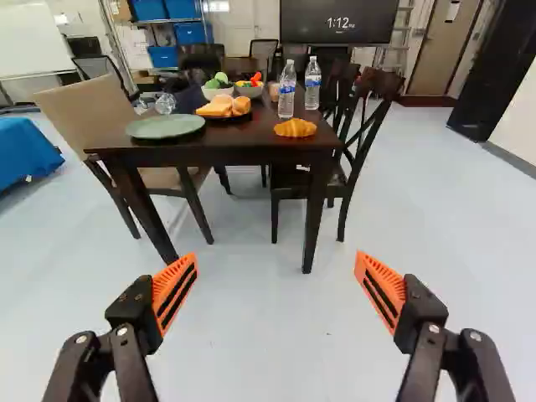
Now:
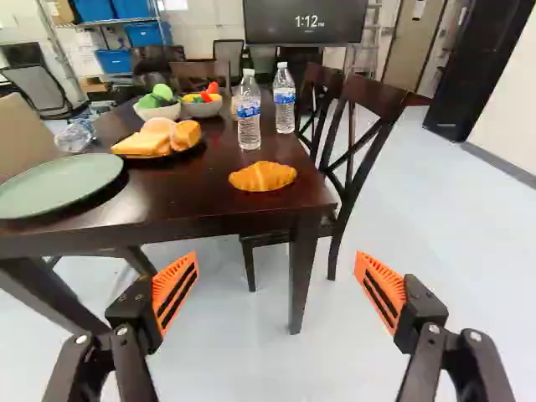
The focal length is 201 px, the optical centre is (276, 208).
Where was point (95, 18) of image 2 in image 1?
[149, 18]
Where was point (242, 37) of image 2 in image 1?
[277, 37]
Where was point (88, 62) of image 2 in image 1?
[140, 56]
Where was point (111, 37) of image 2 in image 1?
[160, 35]
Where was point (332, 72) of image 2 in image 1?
[353, 67]
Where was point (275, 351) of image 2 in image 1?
[290, 281]
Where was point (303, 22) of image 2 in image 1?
[335, 23]
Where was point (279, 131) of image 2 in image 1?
[307, 108]
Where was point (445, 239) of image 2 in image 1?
[448, 220]
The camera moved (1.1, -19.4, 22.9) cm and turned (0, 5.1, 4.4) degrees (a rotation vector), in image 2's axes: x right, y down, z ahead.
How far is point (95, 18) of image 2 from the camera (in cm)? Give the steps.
In image 1: (149, 18)
Lens distortion: too large to triangulate
Depth: about 221.2 cm
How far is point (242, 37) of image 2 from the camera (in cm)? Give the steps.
In image 1: (277, 37)
Lens distortion: small
With the camera's turn undone = (277, 37) rotated by (0, -5.1, -4.4) degrees = (246, 37)
Shift in x = 246 - 242 = 4 px, too small to triangulate
Depth: about 299.6 cm
